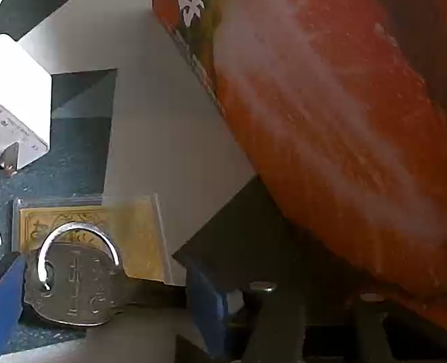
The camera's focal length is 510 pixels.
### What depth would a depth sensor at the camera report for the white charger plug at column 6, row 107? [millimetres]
roughly 167 mm

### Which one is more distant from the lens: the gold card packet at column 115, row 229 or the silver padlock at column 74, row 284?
the gold card packet

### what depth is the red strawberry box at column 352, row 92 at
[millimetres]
roughly 140 mm

